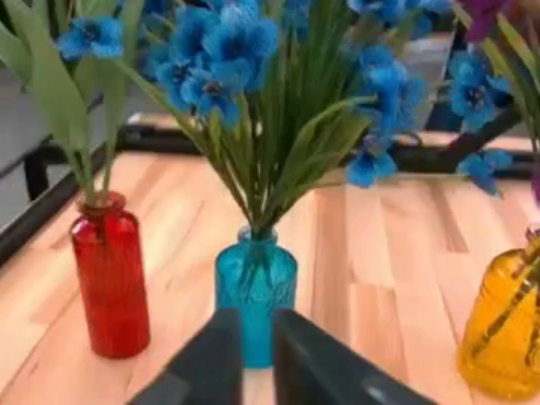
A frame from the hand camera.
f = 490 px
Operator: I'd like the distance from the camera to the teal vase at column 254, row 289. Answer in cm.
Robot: Approximately 36.1 cm.
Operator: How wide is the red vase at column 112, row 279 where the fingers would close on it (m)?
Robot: Approximately 0.049 m.
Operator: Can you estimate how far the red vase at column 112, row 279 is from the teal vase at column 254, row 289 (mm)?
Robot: Approximately 108 mm.
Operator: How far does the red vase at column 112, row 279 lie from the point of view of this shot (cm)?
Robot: Approximately 36.8 cm.
